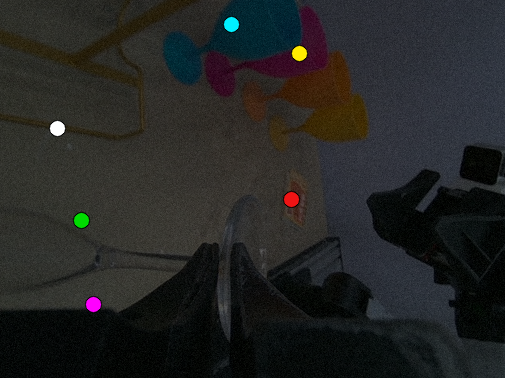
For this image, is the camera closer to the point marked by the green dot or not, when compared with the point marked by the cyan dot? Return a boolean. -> True
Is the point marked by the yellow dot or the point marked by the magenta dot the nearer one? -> The point marked by the magenta dot, it seems.
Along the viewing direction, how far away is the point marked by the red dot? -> 701 millimetres from the camera.
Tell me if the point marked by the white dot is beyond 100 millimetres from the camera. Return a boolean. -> True
